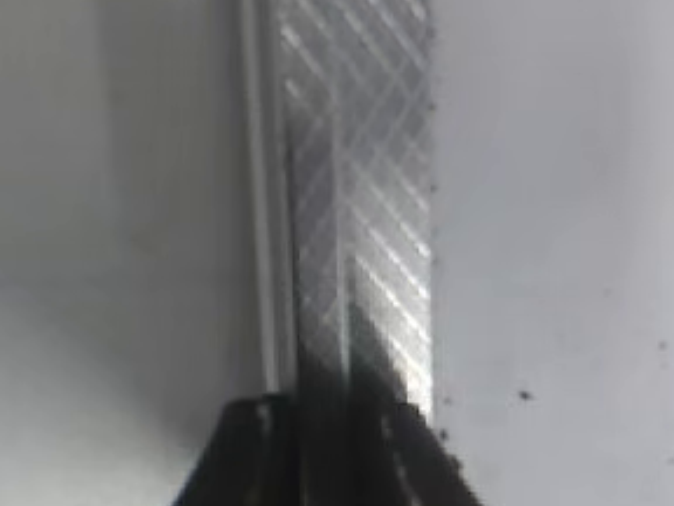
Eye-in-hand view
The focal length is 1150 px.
* **measured depth of the hatched metal frame strip:** 10.8 cm
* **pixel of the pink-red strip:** No pink-red strip in this image
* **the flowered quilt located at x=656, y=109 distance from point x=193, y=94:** Not found
* **point x=506, y=429 ↔ point x=633, y=401 distance:** 1.6 cm
